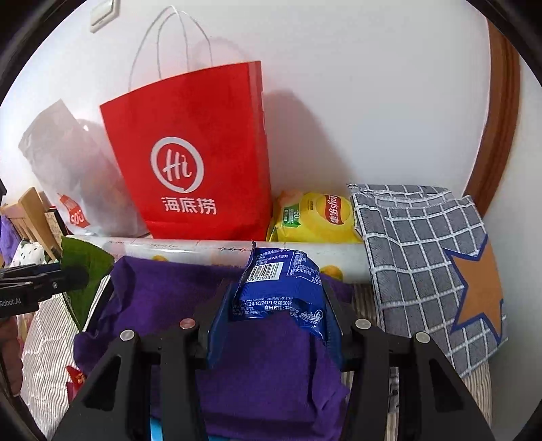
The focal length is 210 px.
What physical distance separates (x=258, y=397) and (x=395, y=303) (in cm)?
18.2

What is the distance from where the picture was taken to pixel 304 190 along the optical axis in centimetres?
38.4

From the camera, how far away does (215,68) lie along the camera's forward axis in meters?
0.151

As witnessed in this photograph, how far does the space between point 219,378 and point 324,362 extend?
0.119 m

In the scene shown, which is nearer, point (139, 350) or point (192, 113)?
point (139, 350)

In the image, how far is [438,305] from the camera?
204mm

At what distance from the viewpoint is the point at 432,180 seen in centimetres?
33.6

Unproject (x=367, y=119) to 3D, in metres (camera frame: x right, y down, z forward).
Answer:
(0.152, -0.184, 0.287)

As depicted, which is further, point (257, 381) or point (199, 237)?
point (199, 237)

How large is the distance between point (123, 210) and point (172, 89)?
0.255m

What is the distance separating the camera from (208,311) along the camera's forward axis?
80 mm

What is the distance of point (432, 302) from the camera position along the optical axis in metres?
0.207

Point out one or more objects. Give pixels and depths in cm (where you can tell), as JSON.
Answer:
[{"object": "patterned roll", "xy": [189, 251], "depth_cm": 27.6}, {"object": "blue snack packet", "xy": [280, 292], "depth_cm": 9.7}, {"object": "green packet", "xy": [84, 265]}, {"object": "red paper bag", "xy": [189, 152], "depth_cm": 22.6}, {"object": "yellow chips bag", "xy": [319, 216], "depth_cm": 33.0}, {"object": "grey checked bag", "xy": [423, 255], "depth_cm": 24.6}]

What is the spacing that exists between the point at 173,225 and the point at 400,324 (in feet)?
1.161

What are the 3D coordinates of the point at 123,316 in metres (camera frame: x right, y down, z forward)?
(-0.230, 0.130, 0.234)

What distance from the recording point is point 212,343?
67mm

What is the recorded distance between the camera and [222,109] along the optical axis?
7.23 inches

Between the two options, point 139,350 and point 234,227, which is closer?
point 139,350
